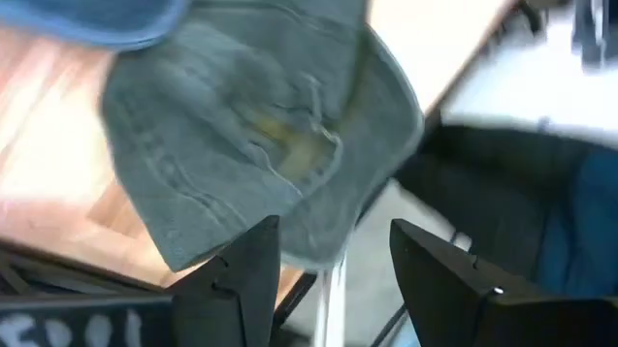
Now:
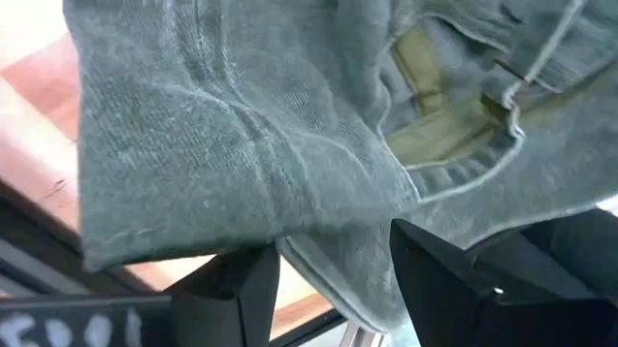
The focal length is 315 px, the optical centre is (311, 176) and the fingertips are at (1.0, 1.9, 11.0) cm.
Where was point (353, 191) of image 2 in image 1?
[263, 203]
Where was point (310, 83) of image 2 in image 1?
[225, 164]
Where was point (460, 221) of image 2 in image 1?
[348, 190]
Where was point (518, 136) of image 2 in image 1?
[335, 140]
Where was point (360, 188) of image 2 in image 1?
[265, 204]
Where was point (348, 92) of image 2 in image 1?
[246, 159]
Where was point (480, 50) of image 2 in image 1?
[293, 109]
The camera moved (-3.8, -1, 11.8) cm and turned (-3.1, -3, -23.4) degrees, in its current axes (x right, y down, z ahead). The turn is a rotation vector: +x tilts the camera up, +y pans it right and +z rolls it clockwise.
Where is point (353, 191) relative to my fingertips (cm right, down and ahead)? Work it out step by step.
In image 1: (263, 203)
Lens distortion: small
Corrected for the turn = (263, 203) rotated by (3.1, 3, 23.4) degrees = (276, 168)
Parallax in x = 276 - 353 = -77 px
Pixels from centre = 276 - 311 = -35 px
Depth = (focal length * move right - pixels from centre * move ahead) / parallax = (315 * (-3.8) - (-35) * 11.8) / (-77) = (-1197 - (-413)) / (-77) = -784 / (-77) = 10.2 cm
Right of the camera = (x - centre x) * depth / focal length = (353 - 311) * 10.2 / 315 = 1.4 cm
Down from the camera = (y - centre y) * depth / focal length = (191 - 176) * 10.2 / 315 = 0.5 cm
Offset = (right, down, depth) - fingertips = (1.4, 0.5, 10.2) - (1.0, 1.9, 11.0) = (0.4, -1.4, -0.8) cm
Between the fingers? maybe
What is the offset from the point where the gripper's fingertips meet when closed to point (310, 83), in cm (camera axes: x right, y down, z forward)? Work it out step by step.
In image 1: (225, 164)
Lens distortion: small
Corrected for the turn = (225, 164) rotated by (3.1, 3, 23.4) degrees = (257, 118)
Parallax in x = 257 - 310 = -53 px
Pixels from centre = 257 - 311 = -54 px
Depth = (focal length * move right - pixels from centre * move ahead) / parallax = (315 * (-3.8) - (-54) * 11.8) / (-53) = (-1197 - (-637.2)) / (-53) = -559.8 / (-53) = 10.6 cm
Right of the camera = (x - centre x) * depth / focal length = (310 - 311) * 10.6 / 315 = 0.0 cm
Down from the camera = (y - centre y) * depth / focal length = (83 - 176) * 10.6 / 315 = -3.1 cm
Offset = (right, down, depth) - fingertips = (0.0, -3.1, 10.6) - (1.0, 1.9, 11.0) = (-1.0, -5.0, -0.4) cm
Between the fingers? no
